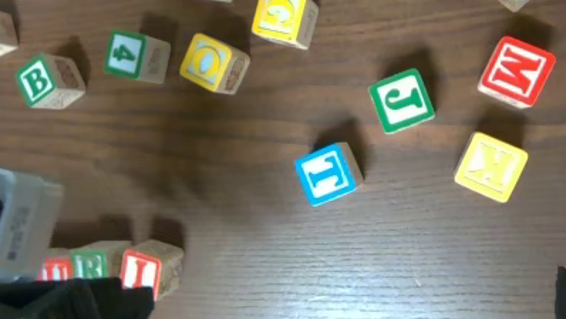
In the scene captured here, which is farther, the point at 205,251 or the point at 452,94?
the point at 205,251

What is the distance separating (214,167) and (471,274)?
18.5 cm

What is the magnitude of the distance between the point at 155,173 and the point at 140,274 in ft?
0.239

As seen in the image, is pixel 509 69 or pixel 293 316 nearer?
pixel 509 69

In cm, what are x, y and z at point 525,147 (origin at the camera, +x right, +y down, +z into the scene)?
(14.4, -0.7, 26.4)

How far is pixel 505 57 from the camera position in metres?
0.237

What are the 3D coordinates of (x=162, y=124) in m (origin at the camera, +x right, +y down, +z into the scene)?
(-0.088, -0.026, 0.346)

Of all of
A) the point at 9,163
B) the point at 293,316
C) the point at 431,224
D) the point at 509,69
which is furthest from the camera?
the point at 9,163

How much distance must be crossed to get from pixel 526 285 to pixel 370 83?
155mm

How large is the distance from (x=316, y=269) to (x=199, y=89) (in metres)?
0.151

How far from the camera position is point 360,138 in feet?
0.975

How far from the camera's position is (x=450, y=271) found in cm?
28.3

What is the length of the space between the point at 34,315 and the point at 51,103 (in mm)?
313

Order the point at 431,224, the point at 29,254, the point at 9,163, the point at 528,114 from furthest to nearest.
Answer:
1. the point at 9,163
2. the point at 431,224
3. the point at 528,114
4. the point at 29,254

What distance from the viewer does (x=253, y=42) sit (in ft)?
1.043

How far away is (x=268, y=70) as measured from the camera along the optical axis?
315 millimetres

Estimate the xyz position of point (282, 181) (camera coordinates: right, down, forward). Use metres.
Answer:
(0.000, 0.015, 0.317)

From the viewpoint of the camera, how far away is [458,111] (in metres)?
0.275

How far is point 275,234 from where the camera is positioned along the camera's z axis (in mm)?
321

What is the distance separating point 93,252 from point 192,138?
106mm

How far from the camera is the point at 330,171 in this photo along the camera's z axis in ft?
0.900

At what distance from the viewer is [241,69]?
312mm

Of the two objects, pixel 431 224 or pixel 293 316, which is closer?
pixel 431 224
